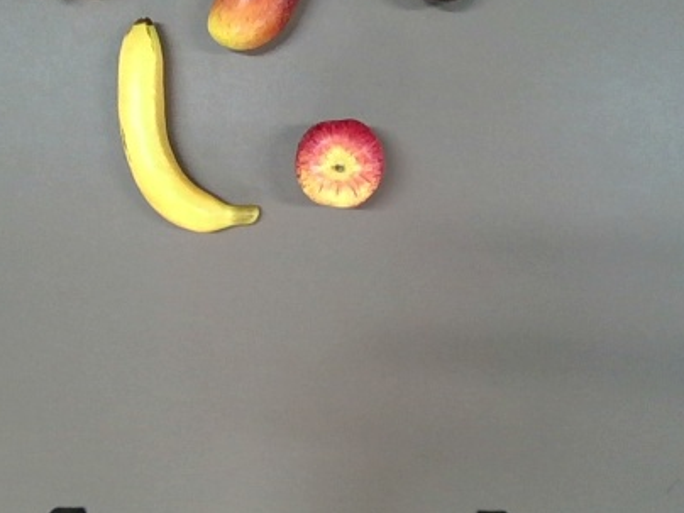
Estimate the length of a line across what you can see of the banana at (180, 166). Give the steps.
Physical size ≈ 16.4 cm
Opposite edges: (119, 59), (216, 229)
Apparent size = √((216 - 119)² + (229 - 59)²) = 196 px
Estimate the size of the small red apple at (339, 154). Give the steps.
Physical size ≈ 6.9 cm
Opposite edges: (339, 121), (339, 207)
Apparent size = 207 - 121 = 86 px
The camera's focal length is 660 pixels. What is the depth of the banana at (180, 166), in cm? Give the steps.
Distance = focal length × physical size / apparent size = 660 × 16.4 / 196 = 55.2 cm
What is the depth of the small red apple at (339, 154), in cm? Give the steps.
Distance = focal length × physical size / apparent size = 660 × 6.9 / 86 = 53.0 cm
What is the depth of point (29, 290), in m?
0.62
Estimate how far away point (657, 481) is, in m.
0.65
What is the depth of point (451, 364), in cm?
62.7
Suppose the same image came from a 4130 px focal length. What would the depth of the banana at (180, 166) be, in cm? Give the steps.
Distance = focal length × physical size / apparent size = 4130 × 16.4 / 196 = 345.6 cm
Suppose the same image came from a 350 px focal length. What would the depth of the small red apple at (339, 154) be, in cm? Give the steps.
Distance = focal length × physical size / apparent size = 350 × 6.9 / 86 = 28.1 cm
